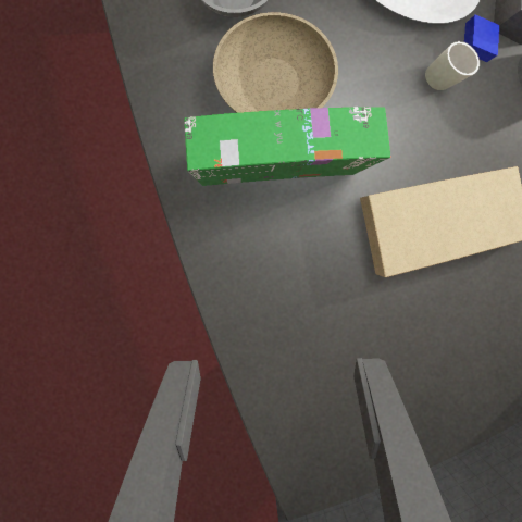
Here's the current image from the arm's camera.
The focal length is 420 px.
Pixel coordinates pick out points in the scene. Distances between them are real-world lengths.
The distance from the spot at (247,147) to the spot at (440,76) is 24 cm.
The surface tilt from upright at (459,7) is 49°.
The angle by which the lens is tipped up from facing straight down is 5°.
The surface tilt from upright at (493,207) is 90°.
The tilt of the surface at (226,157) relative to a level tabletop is 0°.
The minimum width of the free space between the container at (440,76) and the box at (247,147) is 11 cm.
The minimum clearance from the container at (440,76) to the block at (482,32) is 4 cm.
